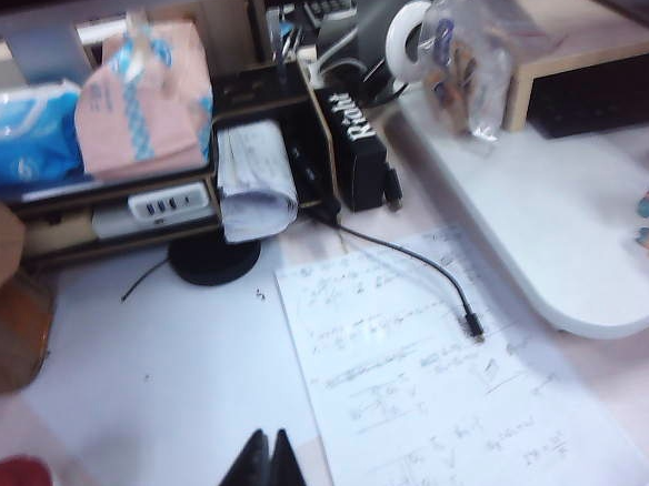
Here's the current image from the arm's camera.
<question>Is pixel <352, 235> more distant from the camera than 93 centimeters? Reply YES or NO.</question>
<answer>NO</answer>
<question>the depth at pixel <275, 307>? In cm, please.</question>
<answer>50.4 centimeters</answer>
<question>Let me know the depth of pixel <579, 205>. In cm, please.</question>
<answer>48.2 centimeters</answer>
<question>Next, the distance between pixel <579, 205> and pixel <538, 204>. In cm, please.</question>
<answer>3.6 centimeters</answer>
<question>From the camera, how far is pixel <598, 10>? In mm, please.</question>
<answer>614 millimeters</answer>
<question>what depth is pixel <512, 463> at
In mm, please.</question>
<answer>373 millimeters</answer>
